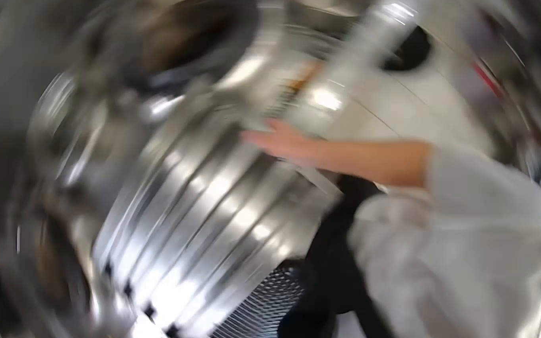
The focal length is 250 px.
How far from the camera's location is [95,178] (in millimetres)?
641

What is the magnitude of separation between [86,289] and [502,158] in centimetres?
204.9

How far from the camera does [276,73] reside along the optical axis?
600 millimetres

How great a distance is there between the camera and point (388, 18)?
564 millimetres

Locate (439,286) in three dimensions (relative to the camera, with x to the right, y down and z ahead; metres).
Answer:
(0.105, 0.072, 0.114)

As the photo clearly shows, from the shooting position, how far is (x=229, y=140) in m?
0.506

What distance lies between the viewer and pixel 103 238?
54.6 cm

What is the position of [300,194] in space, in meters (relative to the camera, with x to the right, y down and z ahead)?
(0.063, 0.053, 0.508)

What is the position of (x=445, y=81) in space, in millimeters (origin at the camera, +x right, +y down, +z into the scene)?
(1071, -580, 1185)

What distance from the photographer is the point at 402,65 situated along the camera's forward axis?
1.301m

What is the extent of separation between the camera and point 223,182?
50.0cm

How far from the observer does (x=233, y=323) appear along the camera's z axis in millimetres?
1314

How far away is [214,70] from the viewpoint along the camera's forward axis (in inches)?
22.36
